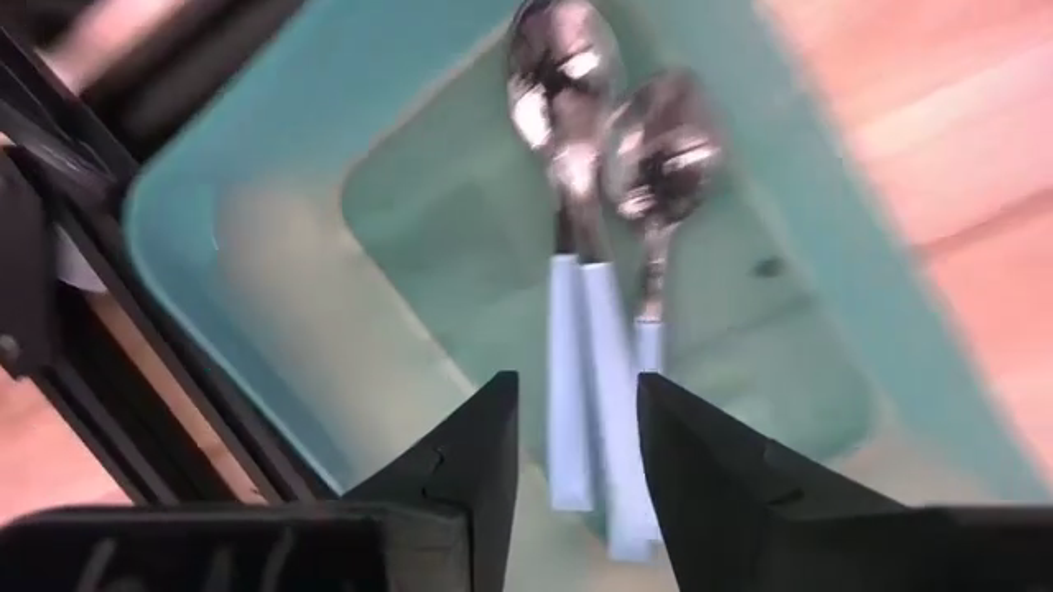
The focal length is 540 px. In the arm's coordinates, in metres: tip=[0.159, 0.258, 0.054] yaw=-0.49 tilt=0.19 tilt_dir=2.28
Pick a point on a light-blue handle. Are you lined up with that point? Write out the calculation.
Light-blue handle: pixel (568, 416)
Where the gripper would land: (596, 319)
Error right in the picture ≈ -0.009 m
Error up in the picture ≈ -0.033 m
Picture right, in the arm's axes = (cos(yaw), sin(yaw)) = (cos(-0.49), sin(-0.49)) = (0.882, -0.471)
Picture up, in the arm's axes = (-sin(yaw), cos(yaw)) = (0.471, 0.882)
Move = error right * picture right + error up * picture up = -0.009 * (0.882, -0.471) + (-0.033) * (0.471, 0.882) = (-0.023, -0.025) m
Target = tip + move = (0.159, 0.258) + (-0.023, -0.025) = (0.136, 0.233) m
Distance to move = sqrt((-0.023)^2 + (-0.025)^2) = 0.034 m
Lined up (within 0.02 m)? 0.034 >= 0.02, so no
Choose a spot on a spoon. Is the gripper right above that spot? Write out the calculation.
Spoon: pixel (565, 64)
Where the gripper would land: (596, 319)
Error right in the picture ≈ -0.011 m
Error up in the picture ≈ 0.069 m
Picture right, in the arm's axes = (cos(yaw), sin(yaw)) = (cos(-0.49), sin(-0.49)) = (0.882, -0.471)
Picture up, in the arm's axes = (-sin(yaw), cos(yaw)) = (0.471, 0.882)
Move = error right * picture right + error up * picture up = -0.011 * (0.882, -0.471) + 0.069 * (0.471, 0.882) = (0.023, 0.066) m
Target = tip + move = (0.159, 0.258) + (0.023, 0.066) = (0.182, 0.324) m
Distance to move = sqrt(0.023^2 + 0.066^2) = 0.070 m
Lined up (within 0.02 m)? 0.070 >= 0.02, so no
